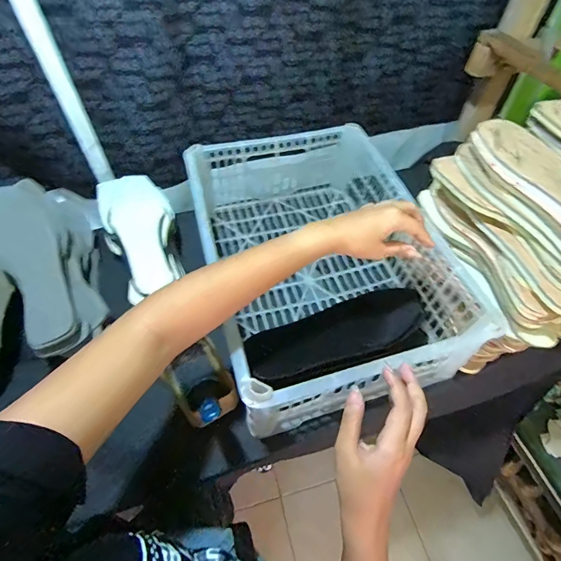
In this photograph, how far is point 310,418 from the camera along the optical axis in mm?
478

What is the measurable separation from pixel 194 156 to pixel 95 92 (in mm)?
231

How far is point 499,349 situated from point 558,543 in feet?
2.161

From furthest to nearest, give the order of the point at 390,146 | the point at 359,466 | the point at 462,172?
the point at 390,146, the point at 462,172, the point at 359,466

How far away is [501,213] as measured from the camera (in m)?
0.437

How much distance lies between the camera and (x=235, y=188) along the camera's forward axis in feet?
2.156

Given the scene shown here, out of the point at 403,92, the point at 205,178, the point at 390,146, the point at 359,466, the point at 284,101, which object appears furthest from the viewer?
the point at 390,146

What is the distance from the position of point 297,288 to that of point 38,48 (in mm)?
563

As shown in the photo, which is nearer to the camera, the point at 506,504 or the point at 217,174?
the point at 217,174

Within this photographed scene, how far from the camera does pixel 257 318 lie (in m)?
0.556

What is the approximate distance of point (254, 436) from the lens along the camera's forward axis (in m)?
0.456

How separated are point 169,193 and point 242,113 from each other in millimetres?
232

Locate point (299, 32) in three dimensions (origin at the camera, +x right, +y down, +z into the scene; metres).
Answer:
(0.036, -0.480, 0.685)

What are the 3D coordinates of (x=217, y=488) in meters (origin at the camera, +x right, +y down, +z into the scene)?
(-0.078, 0.255, 0.435)

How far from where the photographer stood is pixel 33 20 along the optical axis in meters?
0.538

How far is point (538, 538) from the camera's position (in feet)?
3.185

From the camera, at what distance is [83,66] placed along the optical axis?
0.595 m

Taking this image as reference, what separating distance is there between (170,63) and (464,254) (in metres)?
0.598

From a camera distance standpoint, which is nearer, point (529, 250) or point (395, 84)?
point (529, 250)

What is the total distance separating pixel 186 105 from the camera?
69.7 centimetres

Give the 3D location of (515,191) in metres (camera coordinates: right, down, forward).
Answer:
(0.282, -0.107, 0.423)

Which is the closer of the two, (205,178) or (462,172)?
(462,172)

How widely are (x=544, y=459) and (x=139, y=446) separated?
773 mm
